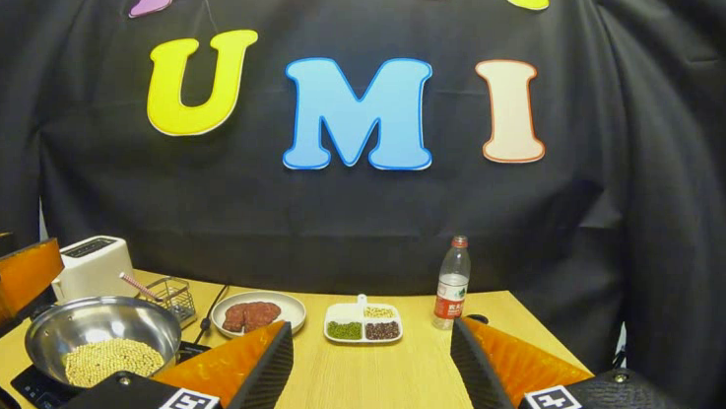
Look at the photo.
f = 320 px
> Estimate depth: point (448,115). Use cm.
about 70.8 cm
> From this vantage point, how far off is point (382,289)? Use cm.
about 78.0 cm
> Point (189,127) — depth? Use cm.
about 71.6 cm
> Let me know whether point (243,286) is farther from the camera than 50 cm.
yep
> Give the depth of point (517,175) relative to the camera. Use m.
about 0.717 m
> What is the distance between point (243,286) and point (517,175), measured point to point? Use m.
about 0.786 m
